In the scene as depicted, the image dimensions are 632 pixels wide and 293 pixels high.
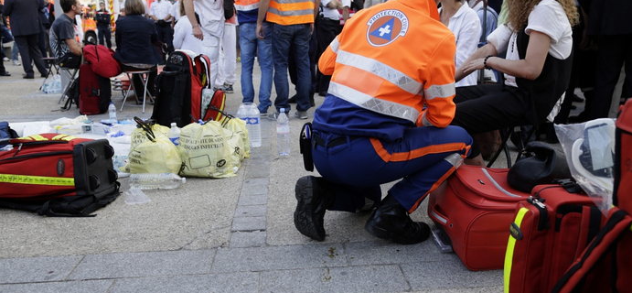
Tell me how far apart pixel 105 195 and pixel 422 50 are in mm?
2518

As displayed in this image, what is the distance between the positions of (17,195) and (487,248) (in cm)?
306

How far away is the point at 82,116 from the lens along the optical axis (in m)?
6.03

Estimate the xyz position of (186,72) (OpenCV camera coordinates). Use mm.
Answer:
(-1346, -764, 5479)

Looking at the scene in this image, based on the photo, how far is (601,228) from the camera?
5.51 feet

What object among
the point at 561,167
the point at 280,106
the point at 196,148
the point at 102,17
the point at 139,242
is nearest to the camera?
the point at 561,167

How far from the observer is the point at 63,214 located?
3530 mm

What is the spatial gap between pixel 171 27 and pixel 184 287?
12.0 meters

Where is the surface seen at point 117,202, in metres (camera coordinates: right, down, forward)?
(-1.44, 0.41, 3.83)

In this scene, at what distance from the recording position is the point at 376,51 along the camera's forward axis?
266 centimetres

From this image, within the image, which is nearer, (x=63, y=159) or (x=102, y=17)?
(x=63, y=159)

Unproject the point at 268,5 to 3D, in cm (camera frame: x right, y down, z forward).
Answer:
(-56, -168, 624)

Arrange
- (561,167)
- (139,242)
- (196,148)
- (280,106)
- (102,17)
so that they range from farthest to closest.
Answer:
(102,17), (280,106), (196,148), (139,242), (561,167)

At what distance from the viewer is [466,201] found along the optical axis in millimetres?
2641

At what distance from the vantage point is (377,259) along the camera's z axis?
283 cm

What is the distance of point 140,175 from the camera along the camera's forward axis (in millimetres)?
4190

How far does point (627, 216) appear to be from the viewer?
148 centimetres

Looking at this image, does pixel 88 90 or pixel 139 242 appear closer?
pixel 139 242

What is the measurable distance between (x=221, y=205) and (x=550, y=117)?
7.74 ft

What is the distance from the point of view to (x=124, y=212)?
363 centimetres

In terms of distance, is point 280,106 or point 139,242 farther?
point 280,106

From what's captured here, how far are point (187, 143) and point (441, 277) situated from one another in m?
2.49

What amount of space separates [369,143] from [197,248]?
1186mm
